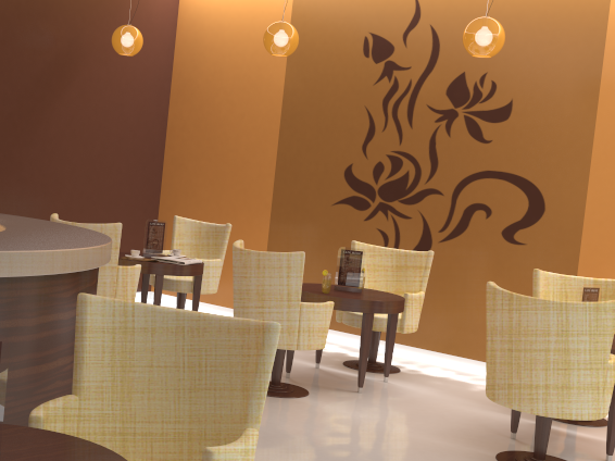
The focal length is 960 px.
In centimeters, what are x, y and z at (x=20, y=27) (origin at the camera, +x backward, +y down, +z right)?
(-854, -183, -260)

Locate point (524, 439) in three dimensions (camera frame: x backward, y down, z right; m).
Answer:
(-6.20, 1.32, 1.36)

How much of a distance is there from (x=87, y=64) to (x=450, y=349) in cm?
441

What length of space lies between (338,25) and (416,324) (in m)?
3.09

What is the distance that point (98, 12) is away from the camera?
9419 millimetres

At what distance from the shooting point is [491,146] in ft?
27.5

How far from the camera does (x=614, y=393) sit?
5878 millimetres

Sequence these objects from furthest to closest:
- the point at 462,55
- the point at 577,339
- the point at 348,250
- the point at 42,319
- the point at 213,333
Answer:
the point at 462,55
the point at 348,250
the point at 577,339
the point at 42,319
the point at 213,333

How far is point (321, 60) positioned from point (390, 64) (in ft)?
2.54

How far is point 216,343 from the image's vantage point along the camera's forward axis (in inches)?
130

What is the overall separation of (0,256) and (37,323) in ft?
1.36

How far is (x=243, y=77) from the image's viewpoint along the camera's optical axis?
989cm

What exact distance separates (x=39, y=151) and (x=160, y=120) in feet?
5.74

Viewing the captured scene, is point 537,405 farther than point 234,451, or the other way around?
point 537,405

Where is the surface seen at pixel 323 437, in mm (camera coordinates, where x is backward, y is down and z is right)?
(-5664, 1211, 90)

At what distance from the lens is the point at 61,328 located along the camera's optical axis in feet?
13.2

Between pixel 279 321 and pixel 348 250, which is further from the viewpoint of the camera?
pixel 348 250

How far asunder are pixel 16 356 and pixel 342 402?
3.29 m

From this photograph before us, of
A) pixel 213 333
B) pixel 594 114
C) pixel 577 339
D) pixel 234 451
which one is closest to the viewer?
pixel 234 451

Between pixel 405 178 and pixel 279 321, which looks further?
pixel 405 178

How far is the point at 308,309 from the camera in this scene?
644cm

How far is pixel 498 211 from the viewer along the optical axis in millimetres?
8344

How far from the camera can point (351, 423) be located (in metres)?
6.09
